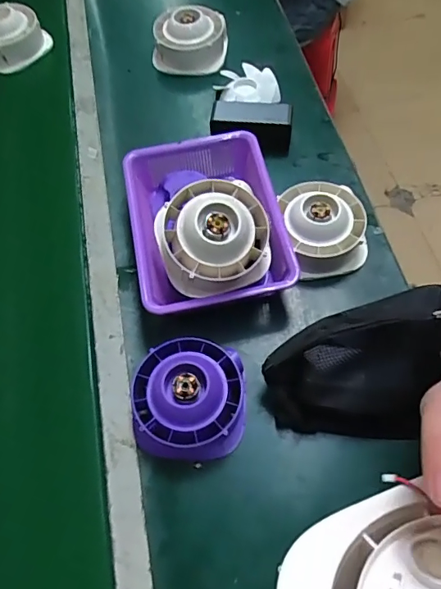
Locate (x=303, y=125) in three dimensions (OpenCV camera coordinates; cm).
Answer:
(13.5, -27.5, 76.6)

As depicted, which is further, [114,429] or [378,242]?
[378,242]

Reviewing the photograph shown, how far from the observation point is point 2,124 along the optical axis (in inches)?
38.53

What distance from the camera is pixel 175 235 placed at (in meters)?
0.57

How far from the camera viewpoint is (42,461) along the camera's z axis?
57.3 centimetres

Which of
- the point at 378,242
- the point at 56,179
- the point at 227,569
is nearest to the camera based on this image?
the point at 227,569

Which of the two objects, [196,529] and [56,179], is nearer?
[196,529]

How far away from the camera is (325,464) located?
54.3 cm

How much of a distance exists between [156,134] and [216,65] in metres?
0.17

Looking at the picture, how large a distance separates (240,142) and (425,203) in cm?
116.4

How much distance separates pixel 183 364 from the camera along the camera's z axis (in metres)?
0.54

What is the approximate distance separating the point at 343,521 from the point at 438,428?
5.8 centimetres

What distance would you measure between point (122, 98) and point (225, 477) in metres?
0.68

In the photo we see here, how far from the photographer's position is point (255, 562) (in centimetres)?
50.5

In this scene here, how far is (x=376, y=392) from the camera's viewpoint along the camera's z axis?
0.53m

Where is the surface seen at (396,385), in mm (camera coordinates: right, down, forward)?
(198, 102, 533)

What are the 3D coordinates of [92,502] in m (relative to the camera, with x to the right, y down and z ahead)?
(-0.157, 0.254, 0.576)

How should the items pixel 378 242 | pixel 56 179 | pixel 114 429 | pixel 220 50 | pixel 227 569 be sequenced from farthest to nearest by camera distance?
1. pixel 220 50
2. pixel 56 179
3. pixel 378 242
4. pixel 114 429
5. pixel 227 569

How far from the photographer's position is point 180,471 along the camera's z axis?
1.801 feet

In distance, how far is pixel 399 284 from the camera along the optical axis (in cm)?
65.3

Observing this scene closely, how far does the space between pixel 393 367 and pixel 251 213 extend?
0.24m

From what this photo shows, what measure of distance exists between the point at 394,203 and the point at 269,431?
129.3 centimetres
